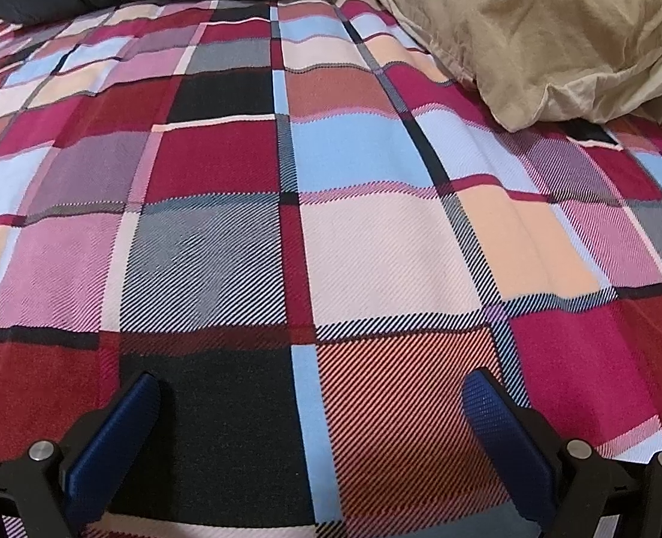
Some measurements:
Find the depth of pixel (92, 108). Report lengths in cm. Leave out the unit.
17.3
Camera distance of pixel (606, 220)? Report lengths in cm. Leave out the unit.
15.1
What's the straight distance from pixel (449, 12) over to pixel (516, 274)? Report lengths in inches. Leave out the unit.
7.5
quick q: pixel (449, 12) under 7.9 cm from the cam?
no
